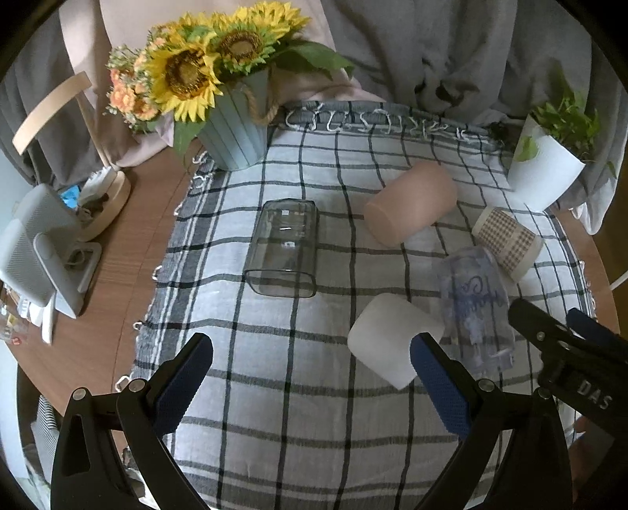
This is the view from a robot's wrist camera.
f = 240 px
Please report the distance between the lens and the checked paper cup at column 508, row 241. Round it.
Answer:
That's 22 cm.
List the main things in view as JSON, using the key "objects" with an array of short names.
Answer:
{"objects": ["checked cloth", "wooden table", "cups", "sunflowers in a bucket", "green plant in a white pot", "grey curtain", "gripper"]}
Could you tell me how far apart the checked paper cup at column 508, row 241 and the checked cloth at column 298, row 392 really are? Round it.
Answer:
Somewhere around 29 cm.
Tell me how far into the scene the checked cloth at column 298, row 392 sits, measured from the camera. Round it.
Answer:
Depth: 21 cm.
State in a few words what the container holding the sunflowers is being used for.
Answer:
holding and displaying flowers
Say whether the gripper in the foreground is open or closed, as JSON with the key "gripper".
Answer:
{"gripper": "open"}
